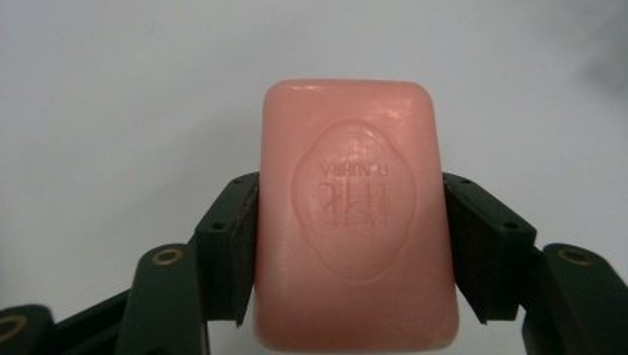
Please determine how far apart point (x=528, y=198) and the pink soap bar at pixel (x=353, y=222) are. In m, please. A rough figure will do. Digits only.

0.13

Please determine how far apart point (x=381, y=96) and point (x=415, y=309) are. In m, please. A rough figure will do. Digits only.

0.05

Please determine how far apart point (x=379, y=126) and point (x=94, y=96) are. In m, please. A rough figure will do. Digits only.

0.16

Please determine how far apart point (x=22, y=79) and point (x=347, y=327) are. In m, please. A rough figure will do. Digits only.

0.21

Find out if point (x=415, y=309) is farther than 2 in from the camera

yes

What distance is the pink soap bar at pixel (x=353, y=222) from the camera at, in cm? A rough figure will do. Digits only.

7

